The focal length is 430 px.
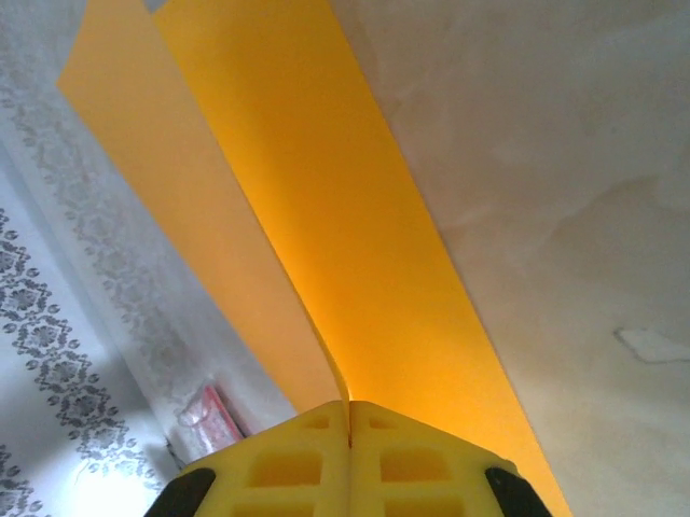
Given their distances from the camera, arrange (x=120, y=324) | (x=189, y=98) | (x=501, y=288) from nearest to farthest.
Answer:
(x=501, y=288)
(x=189, y=98)
(x=120, y=324)

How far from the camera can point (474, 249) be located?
9.3 cm

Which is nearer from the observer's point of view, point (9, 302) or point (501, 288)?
point (501, 288)

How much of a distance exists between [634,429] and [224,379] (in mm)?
241

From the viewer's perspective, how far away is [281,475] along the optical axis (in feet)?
0.238

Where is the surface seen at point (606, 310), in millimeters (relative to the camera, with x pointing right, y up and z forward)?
(48, -9, 78)

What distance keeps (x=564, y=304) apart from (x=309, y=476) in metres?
0.058

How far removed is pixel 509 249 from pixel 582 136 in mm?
26

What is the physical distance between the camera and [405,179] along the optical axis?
97 mm

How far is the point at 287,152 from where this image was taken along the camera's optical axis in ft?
0.391

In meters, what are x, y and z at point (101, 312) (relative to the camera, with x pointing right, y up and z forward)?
(-0.340, -0.070, 0.588)

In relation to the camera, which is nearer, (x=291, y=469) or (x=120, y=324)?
(x=291, y=469)

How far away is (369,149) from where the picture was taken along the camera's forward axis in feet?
0.329

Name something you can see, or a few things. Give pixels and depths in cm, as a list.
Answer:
- sheet [323, 215]: 12.0 cm

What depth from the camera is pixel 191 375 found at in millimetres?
345

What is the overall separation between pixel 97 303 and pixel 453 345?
60.0 cm

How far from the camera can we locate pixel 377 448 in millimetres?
70

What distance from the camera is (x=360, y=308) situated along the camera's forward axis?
0.127 meters
